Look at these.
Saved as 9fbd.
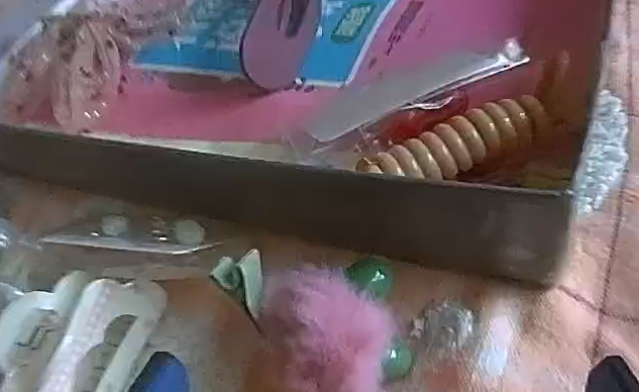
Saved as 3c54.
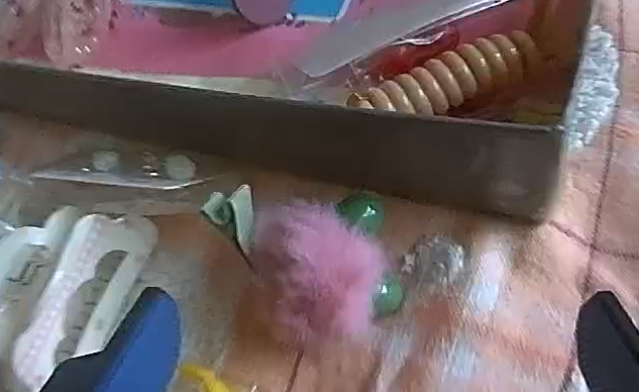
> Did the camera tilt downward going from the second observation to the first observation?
no
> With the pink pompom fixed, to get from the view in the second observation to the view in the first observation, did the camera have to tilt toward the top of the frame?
yes
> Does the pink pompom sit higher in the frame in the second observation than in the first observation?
yes
